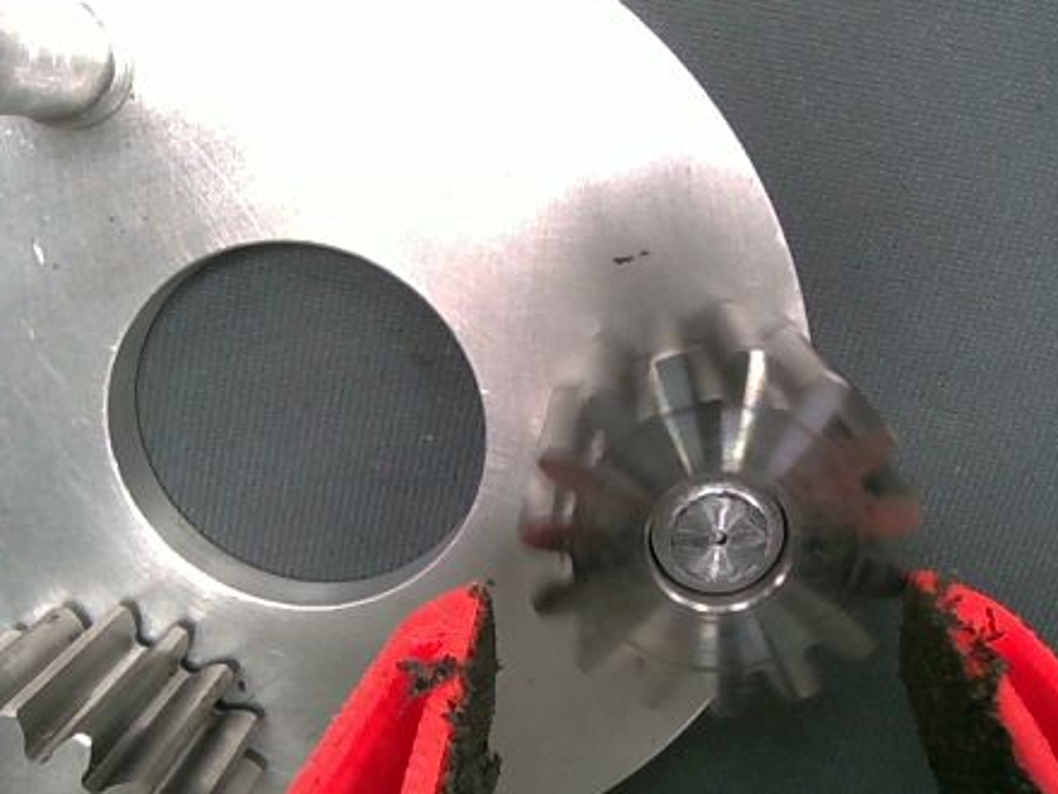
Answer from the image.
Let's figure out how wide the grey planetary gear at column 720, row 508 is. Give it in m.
It's about 0.037 meters across.
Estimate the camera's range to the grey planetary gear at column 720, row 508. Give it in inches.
The depth is 3.7 inches.
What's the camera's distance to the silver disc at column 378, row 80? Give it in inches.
Maybe 4.3 inches.
